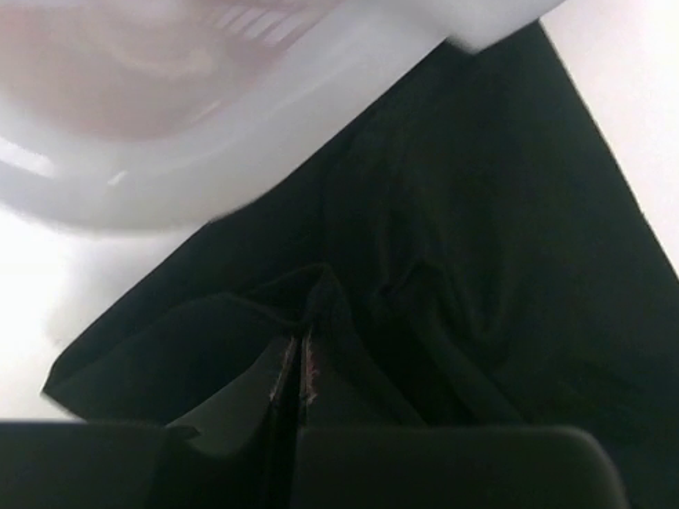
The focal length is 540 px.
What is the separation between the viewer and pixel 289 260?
196 millimetres

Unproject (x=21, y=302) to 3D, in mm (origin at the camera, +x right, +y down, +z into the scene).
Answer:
(-106, 16, 176)

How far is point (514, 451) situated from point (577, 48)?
214mm

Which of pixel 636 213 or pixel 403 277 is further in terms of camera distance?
pixel 636 213

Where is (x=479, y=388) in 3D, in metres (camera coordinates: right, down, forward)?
(0.057, 0.055, 0.221)

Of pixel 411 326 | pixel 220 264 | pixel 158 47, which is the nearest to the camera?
pixel 158 47

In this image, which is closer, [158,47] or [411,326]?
[158,47]

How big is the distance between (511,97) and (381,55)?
141 mm

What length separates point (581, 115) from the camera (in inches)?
8.51

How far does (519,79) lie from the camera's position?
0.684 feet

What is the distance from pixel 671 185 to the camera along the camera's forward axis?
23.7 cm

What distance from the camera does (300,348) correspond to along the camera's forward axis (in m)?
0.122

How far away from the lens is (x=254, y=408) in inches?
3.34

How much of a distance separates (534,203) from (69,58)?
17.4 centimetres

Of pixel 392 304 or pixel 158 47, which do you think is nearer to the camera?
pixel 158 47

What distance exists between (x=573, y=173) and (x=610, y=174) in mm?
17

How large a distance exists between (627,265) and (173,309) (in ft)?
0.617

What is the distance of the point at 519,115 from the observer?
0.211 meters

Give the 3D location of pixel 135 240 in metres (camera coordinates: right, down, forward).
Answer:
(-0.069, -0.005, 0.182)

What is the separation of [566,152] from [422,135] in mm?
62

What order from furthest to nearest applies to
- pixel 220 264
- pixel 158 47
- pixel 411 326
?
pixel 411 326 → pixel 220 264 → pixel 158 47

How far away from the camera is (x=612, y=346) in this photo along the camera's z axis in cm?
23.8

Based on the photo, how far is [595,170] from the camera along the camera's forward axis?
0.732ft
